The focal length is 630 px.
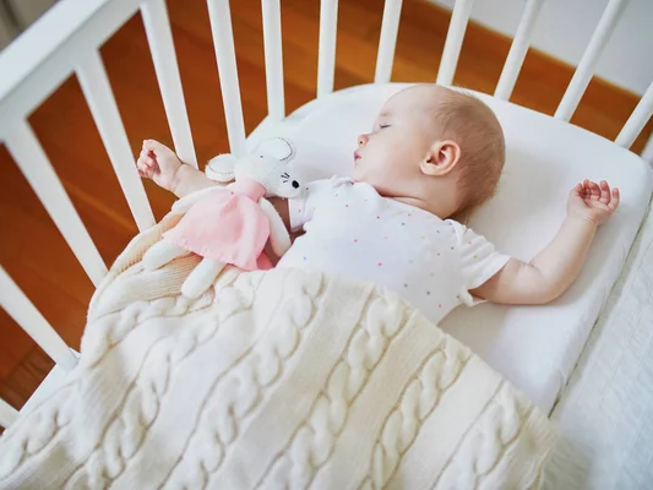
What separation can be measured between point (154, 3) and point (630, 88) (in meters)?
1.27

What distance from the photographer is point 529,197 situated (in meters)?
0.94

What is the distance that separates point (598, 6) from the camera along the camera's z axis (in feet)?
4.54

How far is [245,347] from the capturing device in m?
0.68

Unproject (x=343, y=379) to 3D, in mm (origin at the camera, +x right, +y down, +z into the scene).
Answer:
(18, 143, 672)

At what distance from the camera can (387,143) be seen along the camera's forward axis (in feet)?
2.90

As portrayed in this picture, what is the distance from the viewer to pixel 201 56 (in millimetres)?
1562

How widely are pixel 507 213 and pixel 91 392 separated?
0.62m

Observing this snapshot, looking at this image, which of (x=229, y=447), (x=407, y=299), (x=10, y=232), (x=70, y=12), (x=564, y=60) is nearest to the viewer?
(x=70, y=12)

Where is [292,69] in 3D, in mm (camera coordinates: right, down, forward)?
(-86, -440, 1572)

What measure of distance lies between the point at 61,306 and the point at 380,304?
2.66 ft

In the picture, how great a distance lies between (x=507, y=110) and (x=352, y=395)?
1.86 ft

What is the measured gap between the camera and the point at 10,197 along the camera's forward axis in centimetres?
136

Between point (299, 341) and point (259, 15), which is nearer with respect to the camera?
point (299, 341)

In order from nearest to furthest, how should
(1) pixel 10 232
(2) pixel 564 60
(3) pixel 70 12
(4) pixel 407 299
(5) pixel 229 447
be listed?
(3) pixel 70 12 < (5) pixel 229 447 < (4) pixel 407 299 < (1) pixel 10 232 < (2) pixel 564 60

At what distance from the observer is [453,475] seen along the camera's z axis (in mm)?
665

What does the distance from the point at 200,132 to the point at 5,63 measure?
0.97 m

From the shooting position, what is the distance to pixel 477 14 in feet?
5.23

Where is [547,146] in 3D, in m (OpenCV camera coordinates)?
(0.34, -0.15, 0.98)

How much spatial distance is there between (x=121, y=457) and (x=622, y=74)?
1398mm

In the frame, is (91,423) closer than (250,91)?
Yes

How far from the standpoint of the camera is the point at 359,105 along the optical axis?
3.36 feet
